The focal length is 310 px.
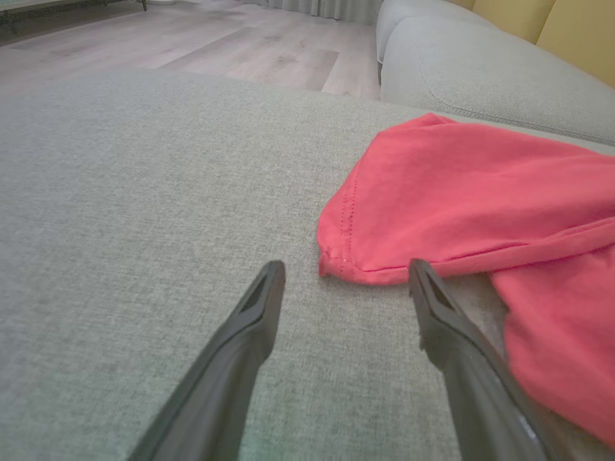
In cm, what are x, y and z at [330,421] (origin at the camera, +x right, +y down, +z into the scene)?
(0.8, 6.4, 10.2)

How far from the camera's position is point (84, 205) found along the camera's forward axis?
0.173 meters

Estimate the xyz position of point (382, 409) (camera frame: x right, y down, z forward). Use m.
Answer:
(0.026, 0.062, 0.104)

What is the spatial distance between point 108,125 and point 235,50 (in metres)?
1.863

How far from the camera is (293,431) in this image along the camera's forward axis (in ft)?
0.327

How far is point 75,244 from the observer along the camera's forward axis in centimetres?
15.3

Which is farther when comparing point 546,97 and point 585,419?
point 546,97

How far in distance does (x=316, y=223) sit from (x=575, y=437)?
0.457 feet

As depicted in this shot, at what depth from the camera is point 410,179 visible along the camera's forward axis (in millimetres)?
170

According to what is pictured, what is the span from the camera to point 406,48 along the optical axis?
0.904 metres

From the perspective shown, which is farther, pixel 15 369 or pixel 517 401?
pixel 15 369

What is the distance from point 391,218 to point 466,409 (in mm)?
106

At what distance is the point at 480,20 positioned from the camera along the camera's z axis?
4.672ft

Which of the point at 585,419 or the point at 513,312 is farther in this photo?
the point at 513,312

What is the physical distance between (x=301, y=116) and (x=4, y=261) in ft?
0.690

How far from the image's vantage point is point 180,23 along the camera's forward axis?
7.223 feet

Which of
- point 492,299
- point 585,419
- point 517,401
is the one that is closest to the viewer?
point 517,401

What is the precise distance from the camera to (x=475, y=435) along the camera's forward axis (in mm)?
59

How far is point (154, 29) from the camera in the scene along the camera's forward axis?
200.7 centimetres

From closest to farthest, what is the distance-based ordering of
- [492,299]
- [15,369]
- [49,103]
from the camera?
[15,369], [492,299], [49,103]

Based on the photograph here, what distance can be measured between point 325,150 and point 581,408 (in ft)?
0.640

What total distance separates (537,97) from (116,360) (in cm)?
68.4

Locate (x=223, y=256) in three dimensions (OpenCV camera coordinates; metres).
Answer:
(-0.038, 0.012, 0.149)
